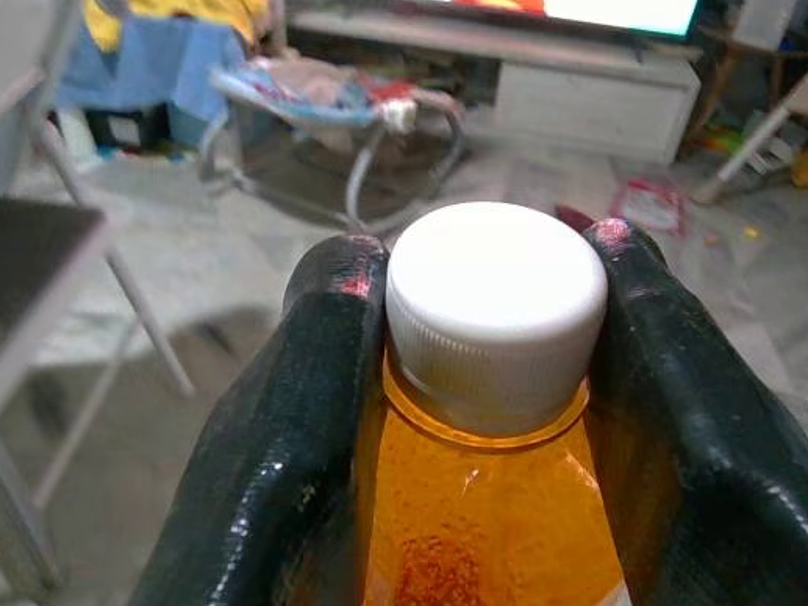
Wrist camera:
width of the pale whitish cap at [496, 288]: 0.025 m
